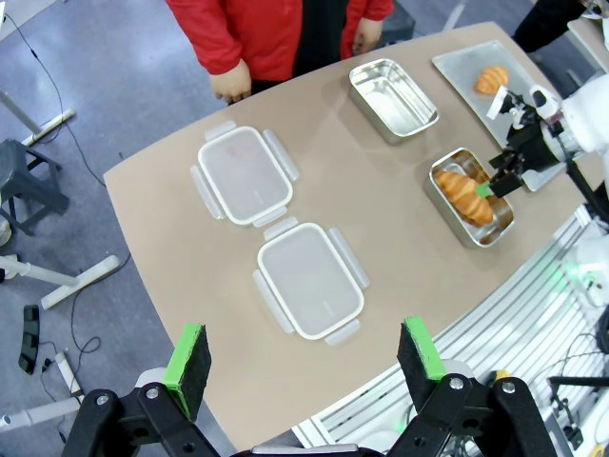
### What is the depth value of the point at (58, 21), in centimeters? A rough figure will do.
179 cm

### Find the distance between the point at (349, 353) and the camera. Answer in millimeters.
565 mm

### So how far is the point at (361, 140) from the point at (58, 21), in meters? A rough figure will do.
2.72 m

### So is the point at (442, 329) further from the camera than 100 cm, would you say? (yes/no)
no

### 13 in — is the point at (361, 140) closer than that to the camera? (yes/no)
no

